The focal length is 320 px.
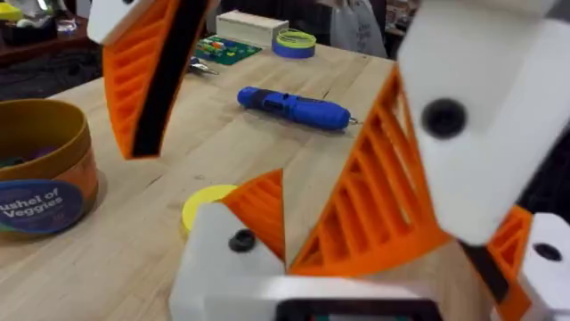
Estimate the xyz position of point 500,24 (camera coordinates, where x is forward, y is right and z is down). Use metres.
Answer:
(0.090, 0.060, -0.039)

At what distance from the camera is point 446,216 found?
103 millimetres

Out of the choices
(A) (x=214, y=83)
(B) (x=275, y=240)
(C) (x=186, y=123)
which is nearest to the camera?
(B) (x=275, y=240)

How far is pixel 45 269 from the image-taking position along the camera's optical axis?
12.11 inches

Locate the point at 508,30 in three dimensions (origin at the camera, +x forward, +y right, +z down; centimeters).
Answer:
(8.9, 6.2, -3.7)

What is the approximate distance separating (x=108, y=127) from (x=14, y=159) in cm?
15.0

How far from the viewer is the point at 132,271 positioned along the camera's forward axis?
12.39 inches

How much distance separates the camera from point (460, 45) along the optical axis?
95mm

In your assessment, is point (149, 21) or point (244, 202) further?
point (149, 21)

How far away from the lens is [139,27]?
0.166 m

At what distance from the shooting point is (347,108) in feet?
2.133

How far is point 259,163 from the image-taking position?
0.475m

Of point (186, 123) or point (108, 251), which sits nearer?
point (108, 251)

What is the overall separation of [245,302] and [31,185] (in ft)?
0.951

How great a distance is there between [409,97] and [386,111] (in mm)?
13

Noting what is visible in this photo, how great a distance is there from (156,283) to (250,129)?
0.305 metres

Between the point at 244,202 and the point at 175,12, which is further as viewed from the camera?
the point at 175,12

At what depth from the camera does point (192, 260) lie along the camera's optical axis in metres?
0.099

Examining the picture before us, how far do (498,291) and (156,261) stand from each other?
11.42 inches

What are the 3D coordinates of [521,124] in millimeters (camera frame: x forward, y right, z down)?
(90, 67, -11)

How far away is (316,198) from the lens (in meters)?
0.424

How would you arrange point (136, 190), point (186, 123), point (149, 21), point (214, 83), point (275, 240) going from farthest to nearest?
point (214, 83) > point (186, 123) > point (136, 190) > point (149, 21) > point (275, 240)

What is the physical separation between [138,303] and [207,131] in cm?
30.1
